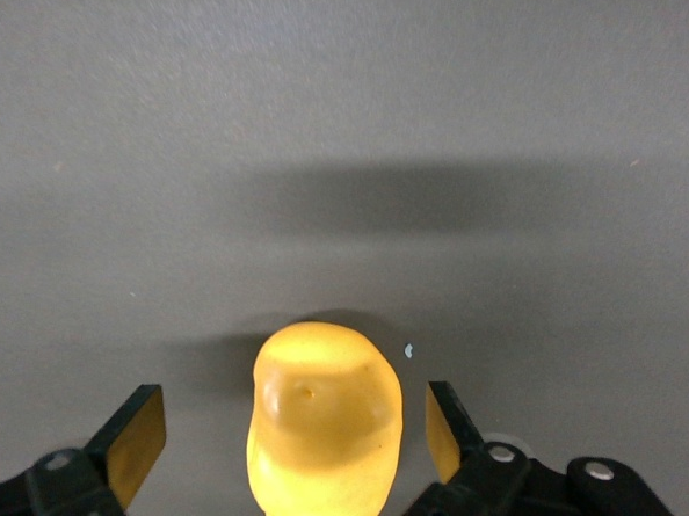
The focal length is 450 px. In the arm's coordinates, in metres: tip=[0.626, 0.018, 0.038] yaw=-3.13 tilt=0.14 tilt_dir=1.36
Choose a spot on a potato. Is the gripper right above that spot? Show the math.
Potato: at (324, 418)
Spot straight below the gripper: (296, 412)
Error right in the image ≈ 0.010 m
Error up in the image ≈ 0.000 m
Image right, in the arm's axes = (cos(yaw), sin(yaw)) = (cos(-3.13), sin(-3.13)) = (-1.000, -0.012)
Image up, in the arm's axes = (-sin(yaw), cos(yaw)) = (0.012, -1.000)
Move = error right · image right + error up · image up = 0.010 · (-1.000, -0.012) + 0.000 · (0.012, -1.000) = (-0.010, 0.000) m
New position = tip + move = (0.626, 0.018) + (-0.010, 0.000) = (0.616, 0.018) m
Length of the move = √((-0.010)² + 0.000²) = 0.010 m
Lined up (within 0.02 m)? 0.010 < 0.02, so yes
